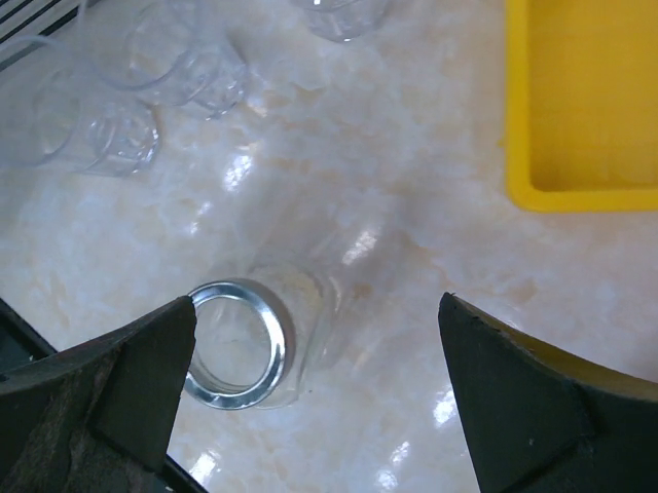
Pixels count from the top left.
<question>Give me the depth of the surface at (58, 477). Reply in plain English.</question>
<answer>The estimated depth of the surface at (58, 477) from the camera is 7.1 cm.</answer>
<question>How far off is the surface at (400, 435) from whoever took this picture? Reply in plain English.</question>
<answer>The surface at (400, 435) sits 29.5 cm from the camera.</answer>
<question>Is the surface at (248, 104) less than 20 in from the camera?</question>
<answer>yes</answer>
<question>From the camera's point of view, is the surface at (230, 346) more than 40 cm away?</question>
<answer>no</answer>
